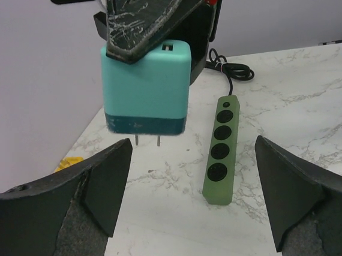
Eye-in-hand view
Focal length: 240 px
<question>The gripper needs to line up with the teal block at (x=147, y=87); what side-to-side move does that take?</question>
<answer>The off-center distance of the teal block at (x=147, y=87) from the gripper centerline is 0.020 m left.</answer>
